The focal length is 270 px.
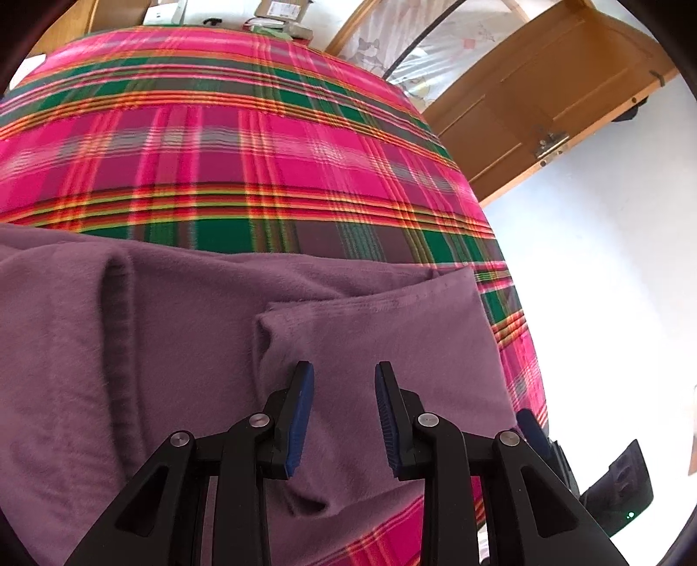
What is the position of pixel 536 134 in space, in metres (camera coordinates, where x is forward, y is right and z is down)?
(0.746, 0.763, -0.666)

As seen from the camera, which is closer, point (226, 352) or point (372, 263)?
point (226, 352)

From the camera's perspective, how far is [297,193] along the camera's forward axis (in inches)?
7.58

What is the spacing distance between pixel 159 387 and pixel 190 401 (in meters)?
0.016

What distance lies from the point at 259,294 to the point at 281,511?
109 millimetres

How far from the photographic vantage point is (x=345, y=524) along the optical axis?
4.32 inches

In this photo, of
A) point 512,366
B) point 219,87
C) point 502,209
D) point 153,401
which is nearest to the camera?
point 153,401

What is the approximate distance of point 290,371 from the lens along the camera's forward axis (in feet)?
0.403

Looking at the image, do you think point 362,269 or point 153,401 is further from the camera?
point 362,269

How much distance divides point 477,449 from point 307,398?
0.220 feet

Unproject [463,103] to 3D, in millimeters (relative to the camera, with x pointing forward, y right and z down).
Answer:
(1174, 678, -1144)

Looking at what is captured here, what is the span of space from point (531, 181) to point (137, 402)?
151.2 cm

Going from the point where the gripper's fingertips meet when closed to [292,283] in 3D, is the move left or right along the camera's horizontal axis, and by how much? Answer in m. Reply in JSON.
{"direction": "left", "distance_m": 0.028}

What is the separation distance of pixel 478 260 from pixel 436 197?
0.305 feet

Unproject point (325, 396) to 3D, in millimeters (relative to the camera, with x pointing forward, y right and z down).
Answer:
(130, -11, 49)

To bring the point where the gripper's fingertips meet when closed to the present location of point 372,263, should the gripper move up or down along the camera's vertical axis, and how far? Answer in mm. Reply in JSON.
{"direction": "up", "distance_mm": 59}

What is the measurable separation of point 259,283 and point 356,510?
0.133 metres

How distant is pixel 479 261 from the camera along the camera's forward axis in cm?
30.9

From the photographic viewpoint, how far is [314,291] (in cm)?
14.4

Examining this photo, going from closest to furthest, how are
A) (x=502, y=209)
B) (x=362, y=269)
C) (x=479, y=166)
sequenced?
1. (x=362, y=269)
2. (x=479, y=166)
3. (x=502, y=209)

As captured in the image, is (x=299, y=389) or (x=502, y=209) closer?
(x=299, y=389)

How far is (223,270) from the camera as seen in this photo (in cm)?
11.8

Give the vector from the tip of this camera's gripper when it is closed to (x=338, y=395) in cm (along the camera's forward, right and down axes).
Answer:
(0.4, -0.4, 1.4)

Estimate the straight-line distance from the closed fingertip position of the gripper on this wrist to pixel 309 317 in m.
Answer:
0.032

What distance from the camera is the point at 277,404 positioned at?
3.52 inches

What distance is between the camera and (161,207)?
13.3 cm

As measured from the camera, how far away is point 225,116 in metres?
0.184
